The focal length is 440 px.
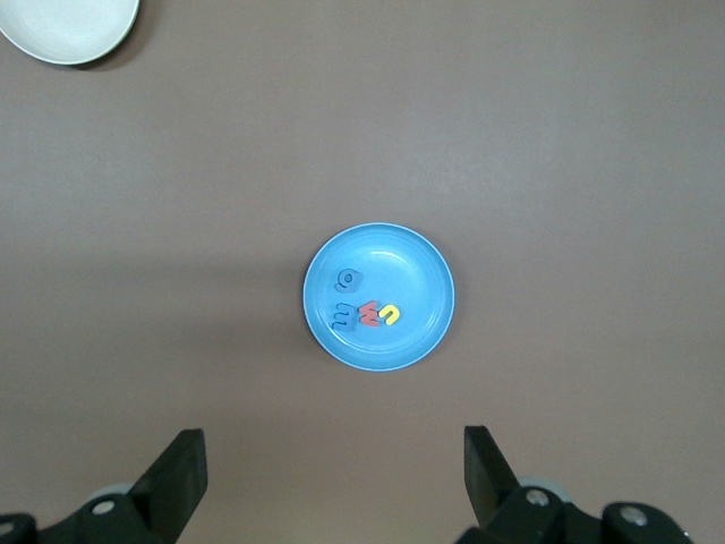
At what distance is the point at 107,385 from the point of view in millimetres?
623

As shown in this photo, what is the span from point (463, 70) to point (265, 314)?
0.41 metres

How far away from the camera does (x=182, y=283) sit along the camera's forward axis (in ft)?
1.96

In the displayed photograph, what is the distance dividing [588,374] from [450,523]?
293 mm

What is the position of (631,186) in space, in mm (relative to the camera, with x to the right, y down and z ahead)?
(345, -113, 562)

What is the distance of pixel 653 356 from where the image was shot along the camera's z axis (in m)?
0.59

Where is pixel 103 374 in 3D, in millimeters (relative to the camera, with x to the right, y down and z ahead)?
(-374, 144, 621)

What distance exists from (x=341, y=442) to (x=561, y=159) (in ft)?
1.60

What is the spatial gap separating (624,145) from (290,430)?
58.9 centimetres

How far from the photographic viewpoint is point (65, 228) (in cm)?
59.3

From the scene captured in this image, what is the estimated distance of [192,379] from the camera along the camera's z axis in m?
0.62

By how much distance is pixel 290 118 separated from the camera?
56.4 cm

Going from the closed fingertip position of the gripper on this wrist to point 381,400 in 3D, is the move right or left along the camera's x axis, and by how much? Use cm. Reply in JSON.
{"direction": "right", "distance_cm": 3.3}

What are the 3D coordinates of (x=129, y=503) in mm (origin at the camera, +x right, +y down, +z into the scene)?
(-57, 56, 106)

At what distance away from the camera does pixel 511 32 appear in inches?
21.31

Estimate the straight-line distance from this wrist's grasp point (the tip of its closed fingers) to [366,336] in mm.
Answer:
431

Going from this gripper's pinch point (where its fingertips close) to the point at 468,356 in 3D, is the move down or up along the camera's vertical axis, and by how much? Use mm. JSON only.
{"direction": "down", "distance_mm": 53}

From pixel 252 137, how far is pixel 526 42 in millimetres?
366

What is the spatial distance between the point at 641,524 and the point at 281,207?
0.54m

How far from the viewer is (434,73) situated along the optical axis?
551mm

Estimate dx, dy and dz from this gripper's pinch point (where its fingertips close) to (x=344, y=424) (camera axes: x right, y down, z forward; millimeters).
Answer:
(-18, 154, 457)

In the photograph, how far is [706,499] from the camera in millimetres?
620

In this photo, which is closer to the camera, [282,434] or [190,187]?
[190,187]

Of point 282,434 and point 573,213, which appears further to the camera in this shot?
point 282,434
